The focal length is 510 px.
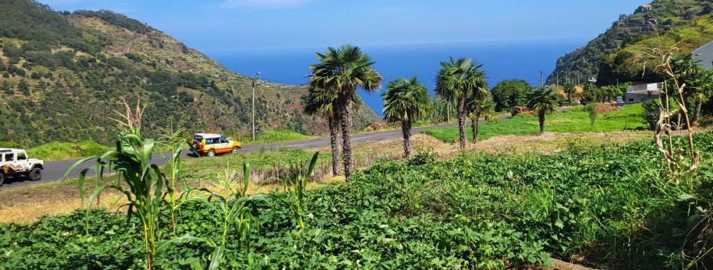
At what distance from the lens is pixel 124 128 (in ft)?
18.5

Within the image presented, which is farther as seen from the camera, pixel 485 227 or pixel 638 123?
pixel 638 123

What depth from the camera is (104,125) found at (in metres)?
55.0

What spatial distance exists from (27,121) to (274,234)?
52530 mm

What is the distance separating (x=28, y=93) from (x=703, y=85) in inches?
2416

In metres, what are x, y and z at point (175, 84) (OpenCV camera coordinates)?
(-25.96, -7.30, 73.62)

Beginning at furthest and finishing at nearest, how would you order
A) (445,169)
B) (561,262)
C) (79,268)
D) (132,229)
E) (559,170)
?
(445,169) → (559,170) → (132,229) → (561,262) → (79,268)

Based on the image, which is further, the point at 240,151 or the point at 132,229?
the point at 240,151

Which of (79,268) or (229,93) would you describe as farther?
(229,93)

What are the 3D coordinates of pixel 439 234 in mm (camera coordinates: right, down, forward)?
(1108, 1326, 6824)

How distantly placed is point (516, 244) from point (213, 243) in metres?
3.76

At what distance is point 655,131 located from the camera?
7012 mm

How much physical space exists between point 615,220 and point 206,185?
17.4 m

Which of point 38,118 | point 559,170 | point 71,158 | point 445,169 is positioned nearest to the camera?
point 559,170

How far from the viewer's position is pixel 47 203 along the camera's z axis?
59.5 ft

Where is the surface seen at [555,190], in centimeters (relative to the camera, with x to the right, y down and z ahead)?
(372, 103, 959)

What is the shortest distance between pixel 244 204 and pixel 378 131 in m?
45.5

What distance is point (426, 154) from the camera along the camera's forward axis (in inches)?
680

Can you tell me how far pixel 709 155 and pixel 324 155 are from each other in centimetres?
2279

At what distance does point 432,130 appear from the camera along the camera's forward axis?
4434cm

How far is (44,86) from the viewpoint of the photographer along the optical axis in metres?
58.5

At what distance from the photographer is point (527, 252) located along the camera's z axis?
20.6ft

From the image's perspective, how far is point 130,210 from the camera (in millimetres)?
5238
